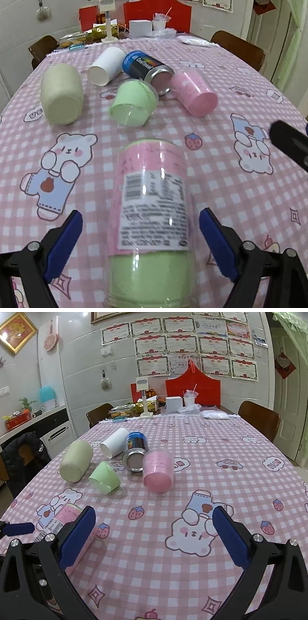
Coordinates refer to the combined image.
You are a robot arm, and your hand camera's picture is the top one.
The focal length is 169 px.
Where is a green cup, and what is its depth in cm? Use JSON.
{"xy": [134, 104], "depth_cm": 20.4}
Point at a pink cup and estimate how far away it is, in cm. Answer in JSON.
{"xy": [194, 91], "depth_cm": 22.5}
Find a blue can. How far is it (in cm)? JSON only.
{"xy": [147, 68], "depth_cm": 24.9}
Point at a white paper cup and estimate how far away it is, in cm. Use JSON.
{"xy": [106, 66], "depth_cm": 29.0}
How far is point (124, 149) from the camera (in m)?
0.146
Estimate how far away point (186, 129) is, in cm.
24.4
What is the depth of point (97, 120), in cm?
25.7
